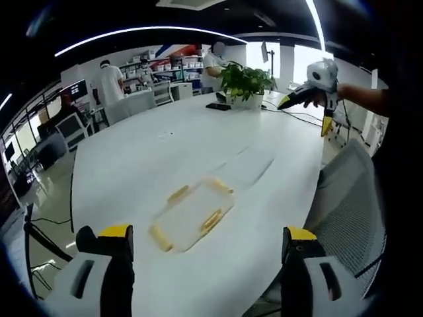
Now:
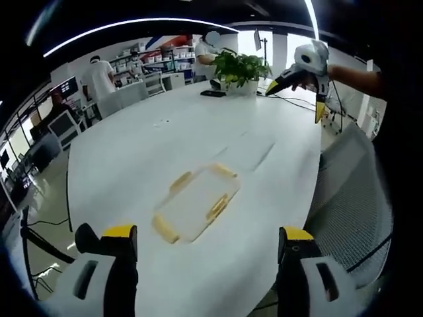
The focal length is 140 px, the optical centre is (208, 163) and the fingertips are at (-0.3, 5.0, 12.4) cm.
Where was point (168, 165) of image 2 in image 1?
[168, 177]
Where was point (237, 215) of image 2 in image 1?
[230, 230]
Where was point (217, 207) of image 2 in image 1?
[211, 221]
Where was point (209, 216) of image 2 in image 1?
[202, 229]
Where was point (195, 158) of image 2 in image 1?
[195, 172]
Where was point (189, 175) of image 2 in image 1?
[186, 189]
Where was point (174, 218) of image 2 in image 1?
[170, 228]
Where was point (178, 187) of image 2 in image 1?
[176, 200]
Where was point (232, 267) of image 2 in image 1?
[228, 278]
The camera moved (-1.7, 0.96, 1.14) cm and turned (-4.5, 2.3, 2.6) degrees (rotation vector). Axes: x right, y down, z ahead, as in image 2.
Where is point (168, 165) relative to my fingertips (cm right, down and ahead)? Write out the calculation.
Same point in image 1: (168, 177)
Lens distortion: small
Without the rotation = (168, 177) rotated by (4.5, -2.3, -2.6) degrees = (163, 168)
Parallax in x = 163 - 168 = -5 px, too small to triangulate
Depth ≈ 36.3 cm
Right of the camera ≈ -10.6 cm
Down from the camera ≈ 0.5 cm
From the fingertips = (right, down, depth) - fingertips = (-10.6, 0.5, 36.3) - (-0.3, 5.0, 12.4) = (-10.3, -4.5, 23.9) cm
Is that point where the fingertips would close? no
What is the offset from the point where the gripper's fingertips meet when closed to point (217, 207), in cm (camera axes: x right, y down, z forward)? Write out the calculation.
Same point in image 1: (211, 221)
Lens distortion: small
Without the rotation = (211, 221) rotated by (4.5, -2.3, -2.6) degrees = (208, 208)
Parallax in x = 208 - 217 = -9 px, too small to triangulate
Depth ≈ 23.9 cm
Right of the camera ≈ 1.6 cm
Down from the camera ≈ 7.7 cm
From the fingertips = (right, down, depth) - fingertips = (1.6, 7.7, 23.9) - (-0.3, 5.0, 12.4) = (1.9, 2.7, 11.5) cm
Is that point where the fingertips would close? no
